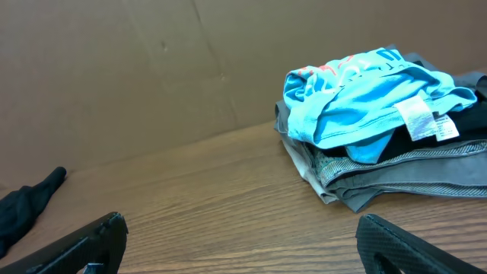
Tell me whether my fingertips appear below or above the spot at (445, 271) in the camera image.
above
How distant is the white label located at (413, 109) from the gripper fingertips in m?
0.260 metres
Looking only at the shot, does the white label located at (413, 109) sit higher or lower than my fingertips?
higher
